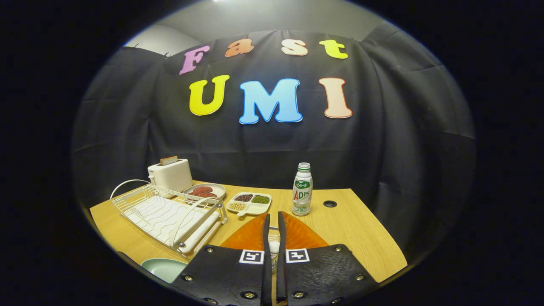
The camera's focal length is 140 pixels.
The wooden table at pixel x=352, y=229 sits 30.9 cm from the camera.
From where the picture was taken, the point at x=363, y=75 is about 58.8 cm away.
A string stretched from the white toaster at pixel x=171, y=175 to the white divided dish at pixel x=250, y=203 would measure 38.5 cm.
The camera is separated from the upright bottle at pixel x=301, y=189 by 40.1 cm.
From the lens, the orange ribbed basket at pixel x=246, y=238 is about 8.7 cm away.
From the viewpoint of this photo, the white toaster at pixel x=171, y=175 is 48.6 cm away.
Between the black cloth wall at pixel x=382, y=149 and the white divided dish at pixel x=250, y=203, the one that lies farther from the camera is the black cloth wall.
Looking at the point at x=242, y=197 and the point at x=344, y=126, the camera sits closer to the point at x=242, y=197.
